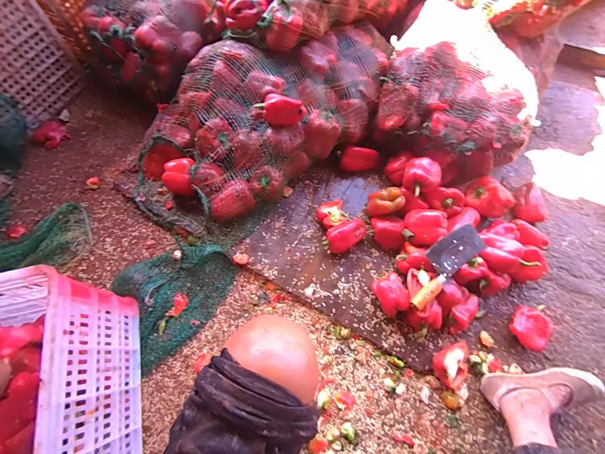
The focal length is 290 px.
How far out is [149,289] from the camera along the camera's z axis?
0.743 metres

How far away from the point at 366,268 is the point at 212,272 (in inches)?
16.44

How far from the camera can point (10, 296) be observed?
1.781ft

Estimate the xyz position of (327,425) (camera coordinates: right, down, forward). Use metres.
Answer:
(0.058, 0.450, 0.663)

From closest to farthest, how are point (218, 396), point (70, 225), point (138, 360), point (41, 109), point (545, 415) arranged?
point (218, 396)
point (545, 415)
point (138, 360)
point (70, 225)
point (41, 109)

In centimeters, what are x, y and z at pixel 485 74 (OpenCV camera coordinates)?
(50.3, -41.8, 80.2)

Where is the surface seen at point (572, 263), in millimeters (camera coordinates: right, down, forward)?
(782, 106, 845)

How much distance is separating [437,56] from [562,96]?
710mm

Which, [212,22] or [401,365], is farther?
[212,22]

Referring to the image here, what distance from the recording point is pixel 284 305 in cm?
76.7

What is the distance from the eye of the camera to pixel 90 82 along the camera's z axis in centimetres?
93.7

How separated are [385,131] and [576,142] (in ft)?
2.379

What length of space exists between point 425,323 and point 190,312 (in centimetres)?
57.7

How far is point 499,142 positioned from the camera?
2.492 feet

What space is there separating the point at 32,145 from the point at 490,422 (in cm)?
149.8

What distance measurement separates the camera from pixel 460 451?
65.8cm

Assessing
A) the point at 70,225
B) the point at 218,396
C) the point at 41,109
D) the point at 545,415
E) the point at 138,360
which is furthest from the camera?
the point at 41,109

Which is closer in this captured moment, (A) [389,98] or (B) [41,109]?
(A) [389,98]

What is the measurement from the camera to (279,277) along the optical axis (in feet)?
2.539

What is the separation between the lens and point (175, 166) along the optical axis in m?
0.787

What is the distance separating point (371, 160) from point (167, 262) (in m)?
0.660

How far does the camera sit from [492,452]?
25.93 inches
